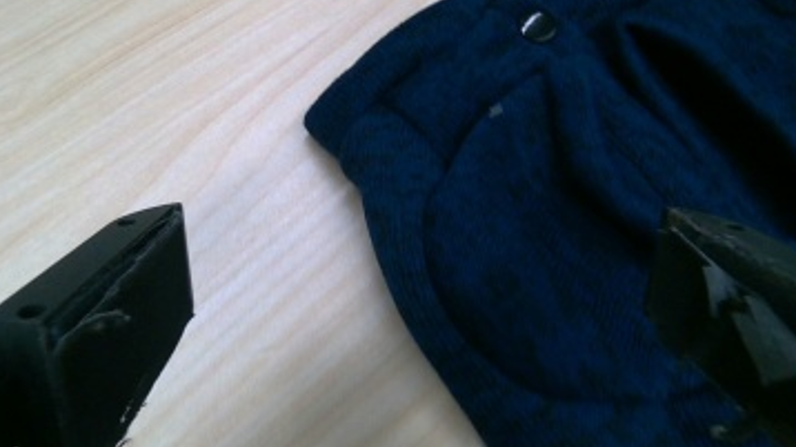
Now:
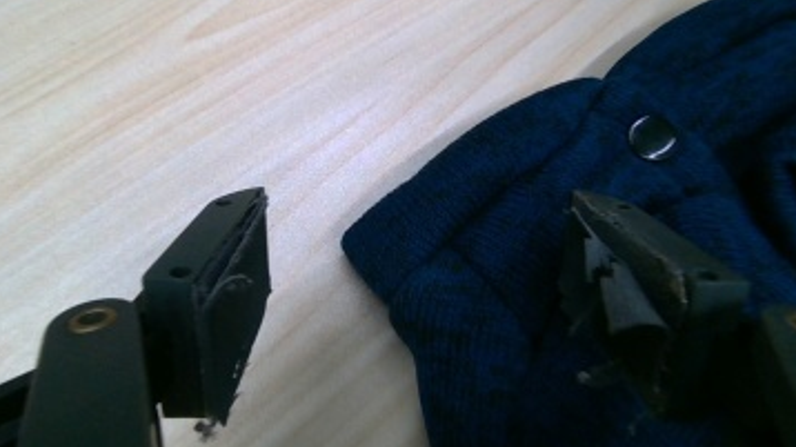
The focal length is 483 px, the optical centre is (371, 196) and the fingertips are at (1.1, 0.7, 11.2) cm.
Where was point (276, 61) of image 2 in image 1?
[249, 2]
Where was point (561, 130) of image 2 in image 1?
[464, 19]
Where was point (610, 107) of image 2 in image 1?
[501, 2]
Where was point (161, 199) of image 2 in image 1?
[164, 105]
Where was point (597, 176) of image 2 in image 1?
[492, 51]
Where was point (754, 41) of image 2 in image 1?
out of view
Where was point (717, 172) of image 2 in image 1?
[585, 45]
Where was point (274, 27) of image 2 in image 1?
out of view
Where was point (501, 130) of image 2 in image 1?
[418, 21]
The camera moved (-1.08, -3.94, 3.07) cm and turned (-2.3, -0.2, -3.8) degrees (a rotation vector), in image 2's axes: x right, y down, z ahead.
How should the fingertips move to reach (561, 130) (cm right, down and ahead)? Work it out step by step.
Match in image 1: (464, 19)
Lens distortion: small
Without the rotation = (464, 19) rotated by (2.3, 0.2, 3.8) degrees = (480, 3)
Shift in y = 3 - 130 = -127 px
Pixels from centre = 3 - 196 = -193 px
Depth = (focal length · move down - pixels from centre · move ahead) / shift = (483 · (-3.94) - (-193) · 3.07) / (-127) = (-1903.02 - (-592.51)) / (-127) = -1310.51 / (-127) = 10.3 cm
Right of the camera = (x - centre x) · depth / focal length = (561 - 371) · 10.3 / 483 = 4.1 cm
Down from the camera = (y - centre y) · depth / focal length = (130 - 196) · 10.3 / 483 = -1.4 cm
From the fingertips = (right, down, depth) - fingertips = (4.1, -1.4, 10.3) - (1.1, 0.7, 11.2) = (3.0, -2.1, -0.9) cm
If I closed now, would that point be between the fingertips? no
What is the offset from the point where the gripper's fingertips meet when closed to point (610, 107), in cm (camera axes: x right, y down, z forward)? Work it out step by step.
Match in image 1: (501, 2)
Lens distortion: small
Without the rotation = (501, 2) rotated by (2.3, 0.2, 3.8) degrees = (518, -12)
Shift in y = -12 - 107 = -119 px
Pixels from centre = -12 - 196 = -208 px
Depth = (focal length · move down - pixels from centre · move ahead) / shift = (483 · (-3.94) - (-208) · 3.07) / (-119) = (-1903.02 - (-638.56)) / (-119) = -1264.46 / (-119) = 10.6 cm
Right of the camera = (x - centre x) · depth / focal length = (610 - 371) · 10.6 / 483 = 5.2 cm
Down from the camera = (y - centre y) · depth / focal length = (107 - 196) · 10.6 / 483 = -2.0 cm
From the fingertips = (right, down, depth) - fingertips = (5.2, -2.0, 10.6) - (1.1, 0.7, 11.2) = (4.1, -2.7, -0.6) cm
If I closed now, would that point be between the fingertips? no
